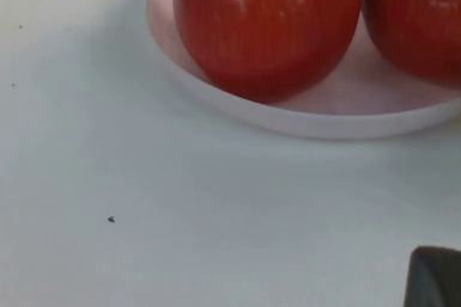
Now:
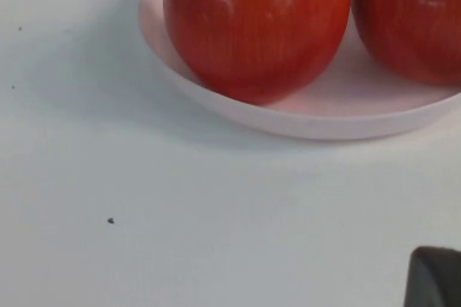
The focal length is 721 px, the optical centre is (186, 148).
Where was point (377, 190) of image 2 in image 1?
[388, 190]
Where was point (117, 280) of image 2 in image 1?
[128, 279]
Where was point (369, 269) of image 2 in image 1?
[380, 269]
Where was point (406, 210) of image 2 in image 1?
[417, 210]
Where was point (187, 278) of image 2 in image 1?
[198, 278]
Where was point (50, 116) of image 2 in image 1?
[59, 115]
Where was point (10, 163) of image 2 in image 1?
[19, 161]
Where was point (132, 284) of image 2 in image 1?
[143, 284]
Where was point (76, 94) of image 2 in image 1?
[84, 93]
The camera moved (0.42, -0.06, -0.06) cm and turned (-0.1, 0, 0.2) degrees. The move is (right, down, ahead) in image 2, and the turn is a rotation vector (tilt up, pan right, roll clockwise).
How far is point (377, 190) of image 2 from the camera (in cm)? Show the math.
Same point in image 1: (388, 190)
Lens distortion: small
Corrected for the turn = (388, 190) rotated by (0.1, 0, -0.2) degrees = (388, 188)
Parallax in x = 388 - 377 = 11 px
Pixels from centre = 388 - 186 = 202 px
Depth = (focal length × move right - pixels from centre × move ahead) / parallax = (721 × 0.42 - 202 × (-0.06)) / 11 = (302.82 - (-12.12)) / 11 = 314.94 / 11 = 28.6 cm
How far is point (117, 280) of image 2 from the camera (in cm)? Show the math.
Same point in image 1: (128, 279)
Lens distortion: small
Corrected for the turn = (128, 279) rotated by (0.1, 0, -0.2) degrees = (128, 278)
Parallax in x = 128 - 117 = 11 px
Pixels from centre = 128 - 186 = -58 px
Depth = (focal length × move right - pixels from centre × move ahead) / parallax = (721 × 0.42 - (-58) × (-0.06)) / 11 = (302.82 - 3.48) / 11 = 299.34 / 11 = 27.2 cm
